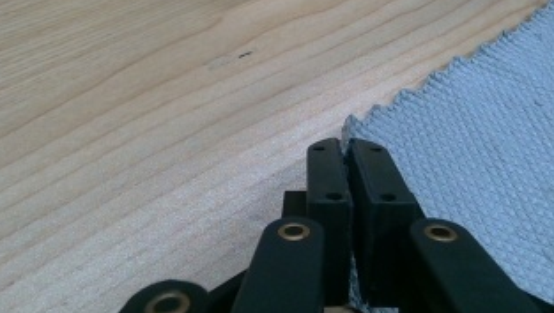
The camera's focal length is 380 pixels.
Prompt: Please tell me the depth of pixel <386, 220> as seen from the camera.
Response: Roughly 0.074 m

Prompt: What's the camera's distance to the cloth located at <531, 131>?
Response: Roughly 0.124 m

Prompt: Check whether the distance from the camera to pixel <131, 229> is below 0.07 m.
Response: No

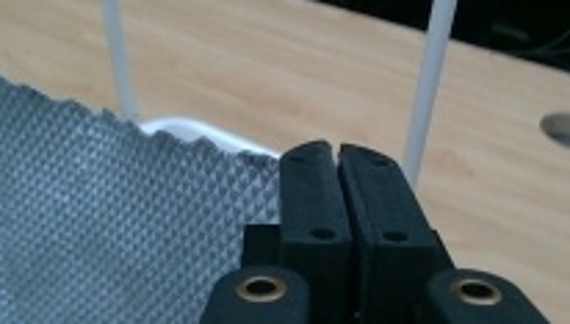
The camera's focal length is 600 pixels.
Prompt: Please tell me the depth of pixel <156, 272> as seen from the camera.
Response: Roughly 0.144 m

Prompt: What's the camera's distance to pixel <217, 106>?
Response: Roughly 0.405 m

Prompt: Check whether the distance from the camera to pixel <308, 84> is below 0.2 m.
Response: No

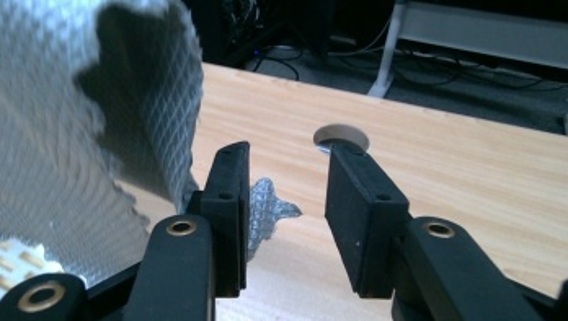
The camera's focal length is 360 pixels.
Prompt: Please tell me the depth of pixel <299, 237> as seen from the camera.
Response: Roughly 0.242 m

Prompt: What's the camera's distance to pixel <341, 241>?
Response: Roughly 0.093 m

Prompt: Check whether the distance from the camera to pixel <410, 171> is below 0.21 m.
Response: No

